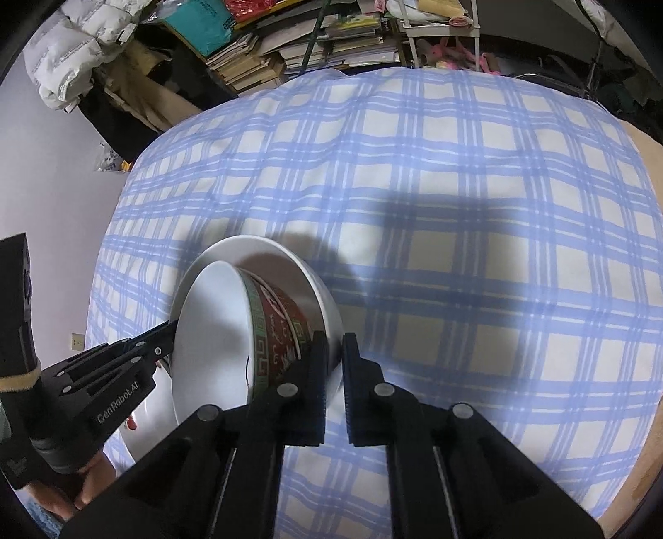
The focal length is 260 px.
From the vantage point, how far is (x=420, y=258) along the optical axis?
0.154m

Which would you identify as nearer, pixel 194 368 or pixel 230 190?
pixel 194 368

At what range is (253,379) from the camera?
3.57 inches

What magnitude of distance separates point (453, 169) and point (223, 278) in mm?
172

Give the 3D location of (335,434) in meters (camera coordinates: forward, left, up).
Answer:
(0.150, -0.003, -0.108)

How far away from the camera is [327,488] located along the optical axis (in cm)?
14.2

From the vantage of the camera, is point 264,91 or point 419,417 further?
point 264,91

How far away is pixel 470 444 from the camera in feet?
0.161

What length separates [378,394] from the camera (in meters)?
0.074

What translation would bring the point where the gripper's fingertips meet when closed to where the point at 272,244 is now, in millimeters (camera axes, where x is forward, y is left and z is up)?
(9, 33, 54)

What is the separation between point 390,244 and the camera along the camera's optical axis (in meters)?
0.163

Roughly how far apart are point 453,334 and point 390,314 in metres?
0.041

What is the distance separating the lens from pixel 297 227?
190 millimetres

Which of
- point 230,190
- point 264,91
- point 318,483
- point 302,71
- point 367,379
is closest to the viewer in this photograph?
point 367,379

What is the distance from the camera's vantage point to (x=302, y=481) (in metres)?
0.151

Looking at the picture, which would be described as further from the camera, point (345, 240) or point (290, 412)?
point (345, 240)

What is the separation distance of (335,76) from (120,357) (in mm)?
339

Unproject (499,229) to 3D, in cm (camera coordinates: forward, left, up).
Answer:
(13.6, -10.7, 2.9)

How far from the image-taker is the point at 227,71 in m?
0.669

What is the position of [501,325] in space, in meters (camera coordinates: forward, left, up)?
(0.124, -0.100, -0.030)

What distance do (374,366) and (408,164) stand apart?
14.6 centimetres

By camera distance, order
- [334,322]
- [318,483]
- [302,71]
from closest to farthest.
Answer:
[334,322], [318,483], [302,71]

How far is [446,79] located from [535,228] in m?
0.175

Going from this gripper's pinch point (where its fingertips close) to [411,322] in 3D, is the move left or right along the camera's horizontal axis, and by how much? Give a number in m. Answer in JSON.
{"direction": "right", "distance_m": 0.047}

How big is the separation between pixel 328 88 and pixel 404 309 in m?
0.238

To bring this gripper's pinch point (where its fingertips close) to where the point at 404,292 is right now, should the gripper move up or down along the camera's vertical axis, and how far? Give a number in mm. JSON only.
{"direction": "up", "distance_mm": 26}

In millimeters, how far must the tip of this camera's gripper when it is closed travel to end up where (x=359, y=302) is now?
42
